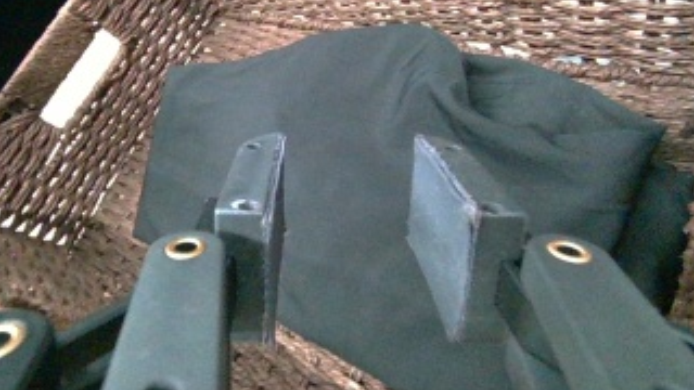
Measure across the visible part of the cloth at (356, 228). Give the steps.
Actual size ≈ 16.2 cm
Edges: (304, 334), (450, 41)
Apparent size = √((450 - 304)² + (334 - 41)²) = 327 px
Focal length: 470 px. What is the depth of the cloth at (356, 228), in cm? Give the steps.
Depth = focal length × actual size / apparent size = 470 × 16.2 / 327 = 23.3 cm
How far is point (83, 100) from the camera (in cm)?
35.7
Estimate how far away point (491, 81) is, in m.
0.231
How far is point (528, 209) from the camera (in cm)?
18.1
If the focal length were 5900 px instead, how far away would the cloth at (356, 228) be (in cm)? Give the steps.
Depth = focal length × actual size / apparent size = 5900 × 16.2 / 327 = 292.3 cm
